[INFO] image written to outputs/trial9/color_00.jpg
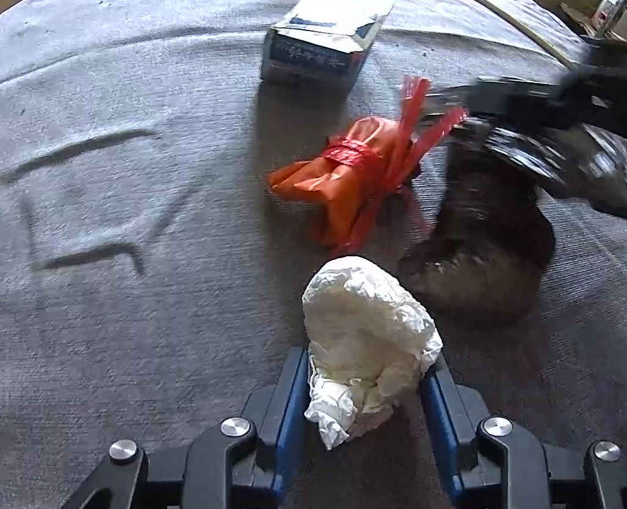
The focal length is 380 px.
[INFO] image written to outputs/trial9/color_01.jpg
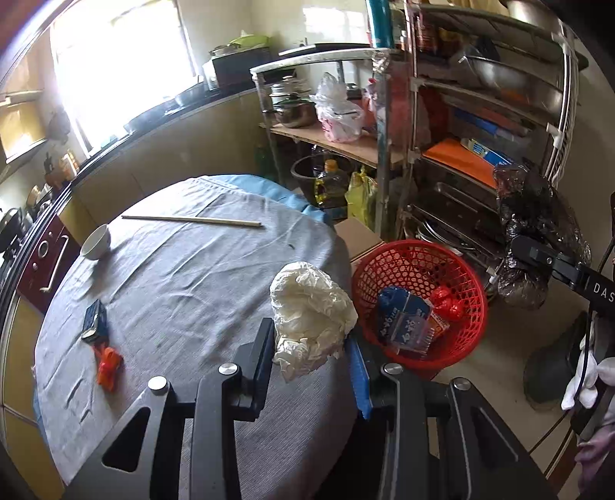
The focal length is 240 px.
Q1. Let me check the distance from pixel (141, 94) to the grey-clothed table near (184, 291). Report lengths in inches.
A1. 80.0

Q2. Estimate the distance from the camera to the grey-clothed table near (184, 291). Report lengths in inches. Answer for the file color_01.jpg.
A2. 13.6

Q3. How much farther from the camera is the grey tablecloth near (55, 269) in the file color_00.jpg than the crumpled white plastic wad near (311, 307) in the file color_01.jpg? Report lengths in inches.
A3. 1.1

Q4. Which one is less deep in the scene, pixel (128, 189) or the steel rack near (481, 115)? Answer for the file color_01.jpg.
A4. steel rack near (481, 115)

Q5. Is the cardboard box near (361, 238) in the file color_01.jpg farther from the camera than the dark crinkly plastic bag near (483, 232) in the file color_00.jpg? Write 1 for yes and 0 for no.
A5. 1

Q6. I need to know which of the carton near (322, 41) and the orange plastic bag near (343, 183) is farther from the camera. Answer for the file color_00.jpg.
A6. carton

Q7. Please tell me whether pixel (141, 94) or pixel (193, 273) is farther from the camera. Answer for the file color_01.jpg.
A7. pixel (141, 94)

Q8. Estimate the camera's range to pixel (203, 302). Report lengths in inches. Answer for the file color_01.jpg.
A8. 12.9

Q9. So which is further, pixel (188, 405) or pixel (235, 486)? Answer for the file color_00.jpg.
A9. pixel (188, 405)

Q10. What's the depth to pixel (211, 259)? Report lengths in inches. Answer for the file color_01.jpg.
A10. 15.1

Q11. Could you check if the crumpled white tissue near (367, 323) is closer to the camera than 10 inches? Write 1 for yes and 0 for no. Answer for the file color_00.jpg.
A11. 1

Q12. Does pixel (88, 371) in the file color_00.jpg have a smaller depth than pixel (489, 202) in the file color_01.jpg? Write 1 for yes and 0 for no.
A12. 1

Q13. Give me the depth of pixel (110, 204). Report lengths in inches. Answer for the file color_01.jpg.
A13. 44.2

